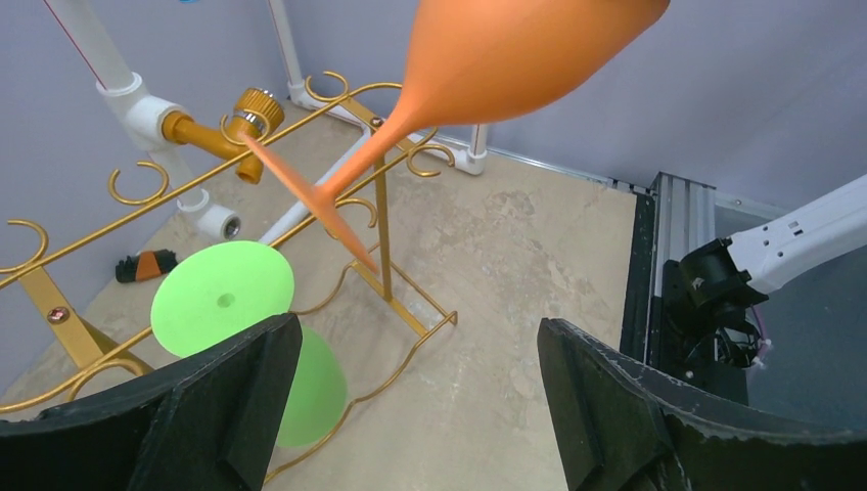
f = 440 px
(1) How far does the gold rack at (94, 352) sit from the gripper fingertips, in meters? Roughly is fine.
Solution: 0.19m
